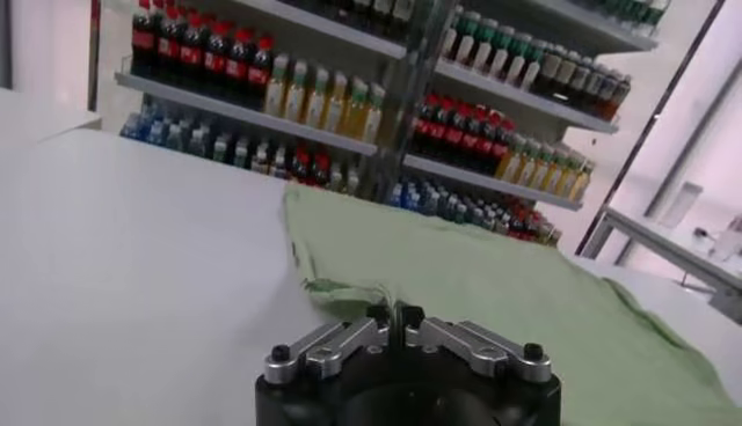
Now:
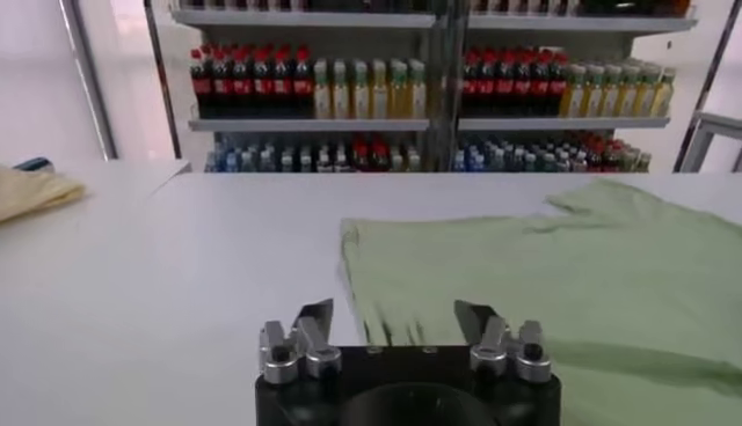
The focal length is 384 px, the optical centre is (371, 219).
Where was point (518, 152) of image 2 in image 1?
[452, 200]
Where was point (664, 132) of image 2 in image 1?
[576, 215]
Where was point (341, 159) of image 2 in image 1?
[279, 160]
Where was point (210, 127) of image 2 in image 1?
[140, 87]
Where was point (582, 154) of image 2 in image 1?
[507, 217]
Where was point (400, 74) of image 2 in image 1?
[359, 94]
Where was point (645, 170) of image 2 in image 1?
[554, 245]
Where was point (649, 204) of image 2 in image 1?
[568, 283]
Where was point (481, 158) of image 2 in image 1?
[417, 196]
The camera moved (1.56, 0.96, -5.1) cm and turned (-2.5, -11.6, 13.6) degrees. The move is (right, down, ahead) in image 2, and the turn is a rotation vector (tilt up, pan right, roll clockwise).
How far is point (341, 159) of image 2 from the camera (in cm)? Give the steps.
Match in image 1: (279, 160)
Lens distortion: small
Corrected for the turn = (279, 160) rotated by (2.5, 11.6, -13.6) degrees = (345, 159)
Parallax in x = 345 - 341 = 4 px, too small to triangulate
Estimated depth ≈ 153.2 cm
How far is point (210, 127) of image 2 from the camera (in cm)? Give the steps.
Match in image 1: (140, 87)
Lens distortion: small
Corrected for the turn = (140, 87) rotated by (2.5, 11.6, -13.6) degrees = (210, 127)
Parallax in x = 210 - 210 = 0 px, too small to triangulate
Estimated depth ≈ 141.6 cm
